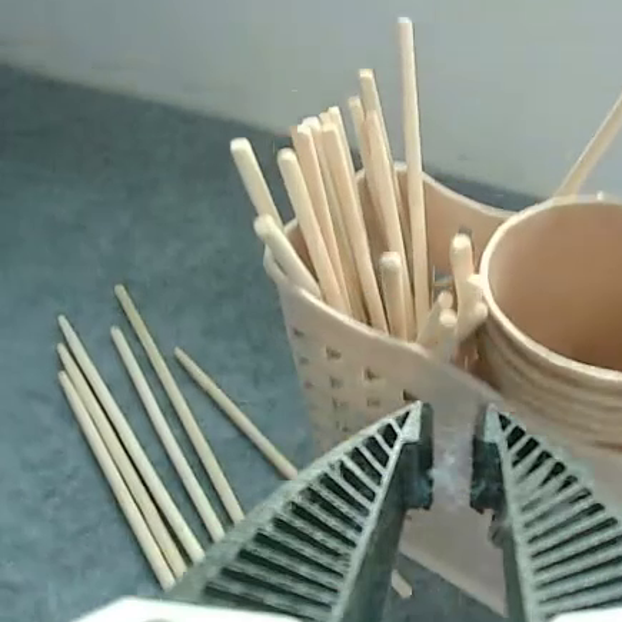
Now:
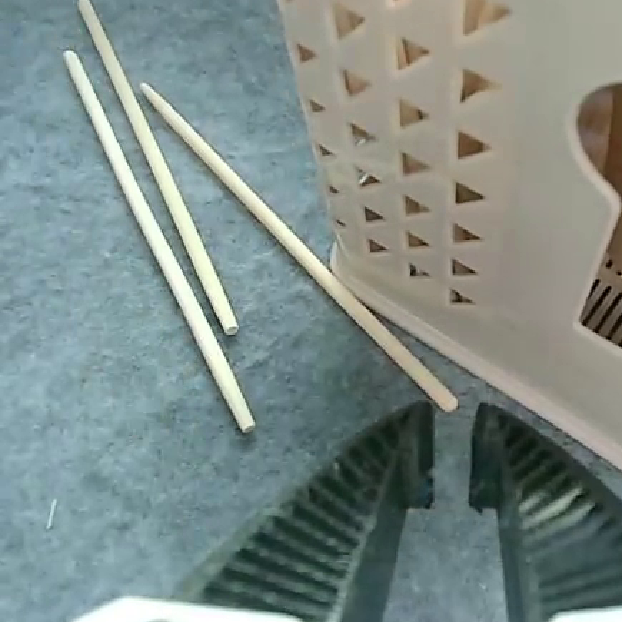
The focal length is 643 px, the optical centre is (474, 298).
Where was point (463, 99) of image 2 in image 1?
hidden
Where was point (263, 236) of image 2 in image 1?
[269, 467]
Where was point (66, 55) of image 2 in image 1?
[112, 330]
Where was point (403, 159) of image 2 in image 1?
hidden
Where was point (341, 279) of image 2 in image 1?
hidden
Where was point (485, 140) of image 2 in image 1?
hidden
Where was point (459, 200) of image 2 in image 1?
hidden
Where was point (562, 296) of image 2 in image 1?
[473, 520]
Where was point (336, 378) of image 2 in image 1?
hidden
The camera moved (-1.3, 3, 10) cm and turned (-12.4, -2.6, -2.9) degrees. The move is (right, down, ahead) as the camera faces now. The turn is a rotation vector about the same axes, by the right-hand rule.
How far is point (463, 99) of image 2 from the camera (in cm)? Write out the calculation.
Same point in image 1: hidden, so can't triangulate
Estimated depth: about 12.9 cm
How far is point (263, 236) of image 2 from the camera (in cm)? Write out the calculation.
Same point in image 1: (269, 467)
Lens distortion: small
Without the rotation = (269, 467) rotated by (12.4, 2.6, 2.9) degrees = (302, 314)
Disparity in y = 314 - 236 = 78 px
Pixels from centre = 314 - 298 = 16 px
Depth = (focal length * move down - pixels from centre * move ahead) / disparity = (643 * 3 - 16 * 10) / 78 = (1929 - 160) / 78 = 1769 / 78 = 22.7 cm
